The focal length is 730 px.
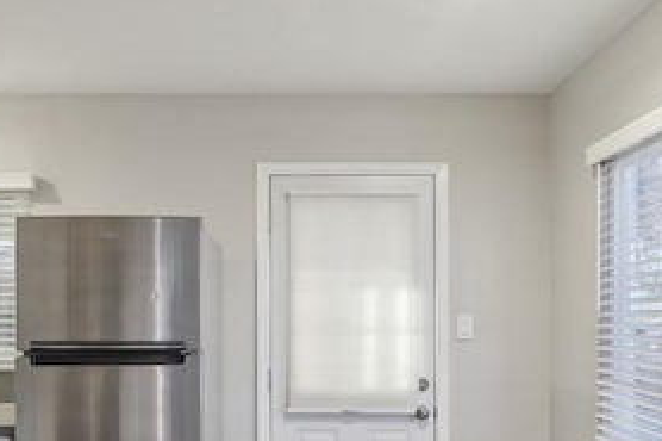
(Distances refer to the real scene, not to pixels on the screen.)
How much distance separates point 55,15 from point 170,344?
1.24 meters

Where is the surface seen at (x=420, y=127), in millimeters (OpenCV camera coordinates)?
(430, -432, 3667)

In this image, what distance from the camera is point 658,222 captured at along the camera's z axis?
2575 millimetres

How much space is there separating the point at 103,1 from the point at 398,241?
1714 mm

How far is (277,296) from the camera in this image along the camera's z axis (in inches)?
139

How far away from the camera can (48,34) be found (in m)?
2.86

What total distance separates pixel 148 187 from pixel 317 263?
902mm

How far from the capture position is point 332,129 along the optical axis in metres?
3.64

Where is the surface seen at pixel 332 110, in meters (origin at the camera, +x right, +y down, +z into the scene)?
(0.00, -0.51, 3.66)

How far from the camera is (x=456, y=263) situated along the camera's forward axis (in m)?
3.59

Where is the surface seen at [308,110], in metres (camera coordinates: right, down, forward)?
(-0.11, -0.51, 3.65)

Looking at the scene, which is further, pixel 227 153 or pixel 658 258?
pixel 227 153

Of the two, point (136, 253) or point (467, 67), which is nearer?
point (136, 253)

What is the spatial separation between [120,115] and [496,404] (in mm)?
2310

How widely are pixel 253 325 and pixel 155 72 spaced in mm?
1229

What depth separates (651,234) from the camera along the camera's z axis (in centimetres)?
263

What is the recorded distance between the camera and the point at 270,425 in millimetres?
3434

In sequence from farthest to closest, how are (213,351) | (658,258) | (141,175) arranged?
(141,175) → (213,351) → (658,258)

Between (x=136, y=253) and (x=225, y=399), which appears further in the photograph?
(x=225, y=399)

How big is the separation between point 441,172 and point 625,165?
37.4 inches

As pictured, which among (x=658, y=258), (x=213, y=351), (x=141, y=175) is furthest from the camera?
(x=141, y=175)

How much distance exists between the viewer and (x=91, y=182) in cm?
358

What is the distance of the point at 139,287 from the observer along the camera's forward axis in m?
2.73
